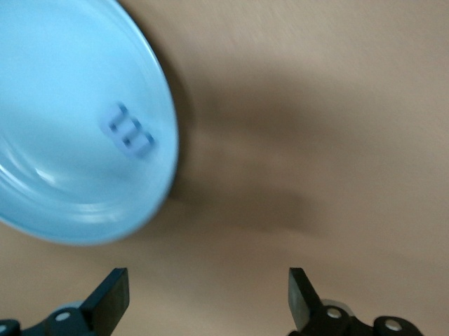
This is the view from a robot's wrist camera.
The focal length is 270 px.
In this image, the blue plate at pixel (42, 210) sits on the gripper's left.
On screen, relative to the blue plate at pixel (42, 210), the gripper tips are lower.
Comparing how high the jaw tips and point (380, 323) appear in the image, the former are higher.
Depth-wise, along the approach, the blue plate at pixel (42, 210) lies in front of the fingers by 0.06 m.
